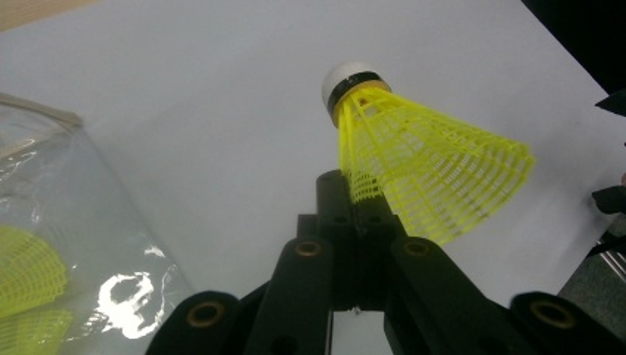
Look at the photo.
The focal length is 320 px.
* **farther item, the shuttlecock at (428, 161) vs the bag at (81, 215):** The bag
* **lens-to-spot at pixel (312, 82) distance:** 33.2 cm
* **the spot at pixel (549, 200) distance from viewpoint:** 36.6 cm
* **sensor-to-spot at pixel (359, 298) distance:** 8.2 cm
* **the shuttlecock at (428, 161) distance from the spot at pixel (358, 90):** 4.0 cm
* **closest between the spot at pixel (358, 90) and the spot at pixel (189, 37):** The spot at pixel (358, 90)
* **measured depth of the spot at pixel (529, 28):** 43.9 cm
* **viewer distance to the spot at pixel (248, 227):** 27.6 cm
